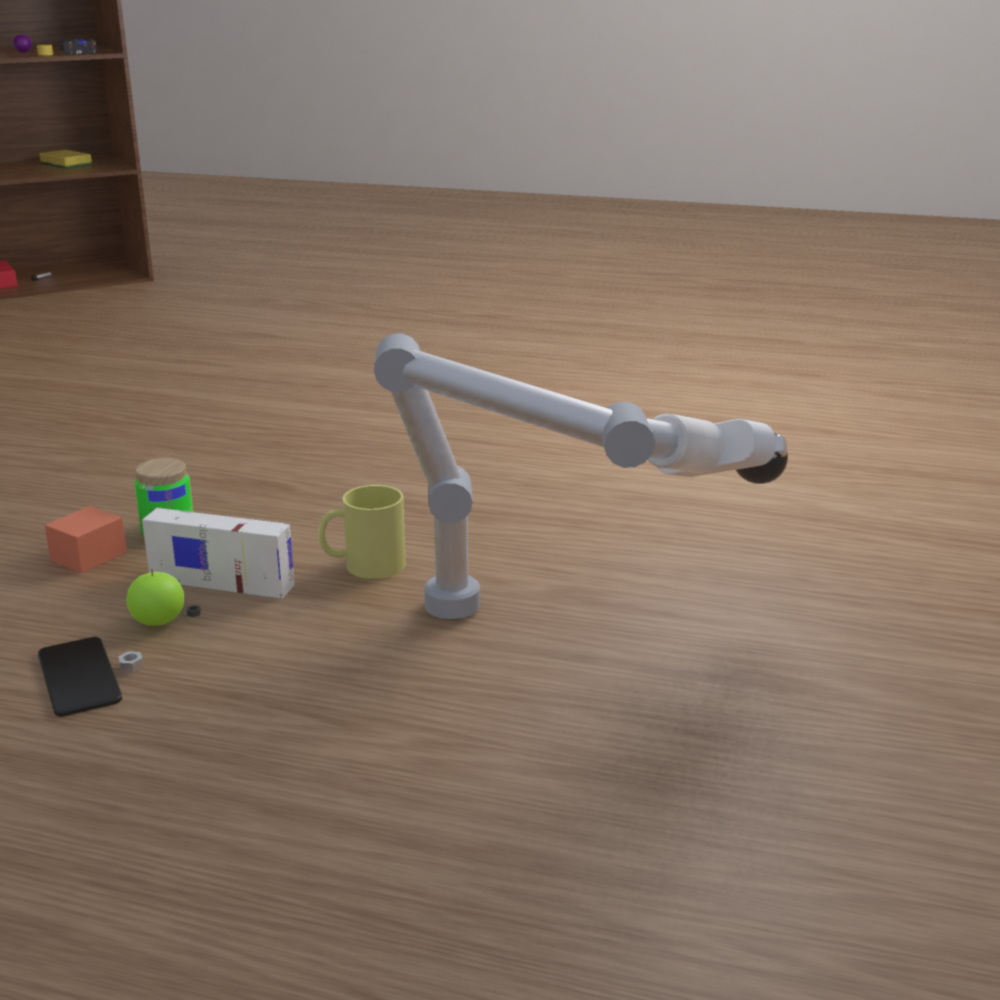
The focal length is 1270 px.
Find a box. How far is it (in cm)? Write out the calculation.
Location: (220, 552)
Opposite edges: (145, 544), (292, 562)
Apparent size = √((292 − 145)² + (562 − 544)²) = 148 px
Actual size ≈ 20.2 cm
Depth = focal length × actual size ÷ apparent size = 1270 × 20.2 ÷ 148 = 173.3 cm
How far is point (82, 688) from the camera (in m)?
1.462
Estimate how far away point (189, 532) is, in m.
1.668
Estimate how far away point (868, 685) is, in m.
1.478
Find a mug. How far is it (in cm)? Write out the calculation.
Location: (370, 531)
Opposite edges: (359, 487), (363, 577)
Apparent size = √((363 − 359)² + (577 − 487)²) = 90 px
Actual size ≈ 12.6 cm
Depth = focal length × actual size ÷ apparent size = 1270 × 12.6 ÷ 90 = 177.8 cm
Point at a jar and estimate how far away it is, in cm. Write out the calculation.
Location: (162, 487)
Opposite edges: (136, 498), (190, 491)
Apparent size = √((190 − 136)² + (498 − 491)²) = 54 px
Actual size ≈ 7.6 cm
Depth = focal length × actual size ÷ apparent size = 1270 × 7.6 ÷ 54 = 178.7 cm
